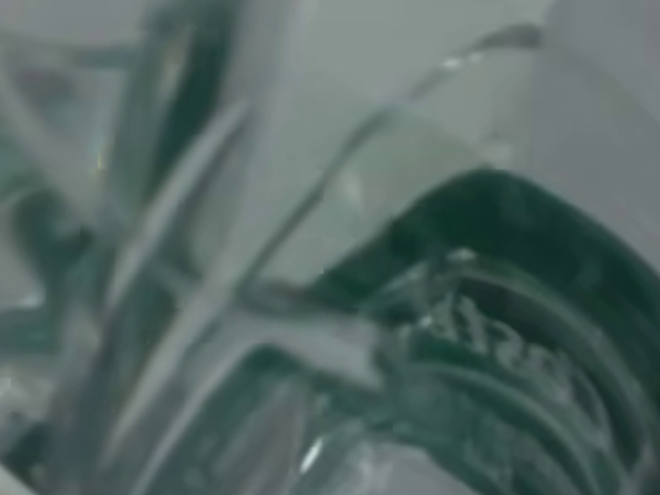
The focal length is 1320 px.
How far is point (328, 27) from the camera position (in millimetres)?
255

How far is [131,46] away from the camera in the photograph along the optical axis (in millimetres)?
249

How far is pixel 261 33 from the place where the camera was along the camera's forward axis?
25.2 cm

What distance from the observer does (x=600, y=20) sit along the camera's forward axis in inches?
10.44

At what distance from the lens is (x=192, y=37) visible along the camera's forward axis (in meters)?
0.25
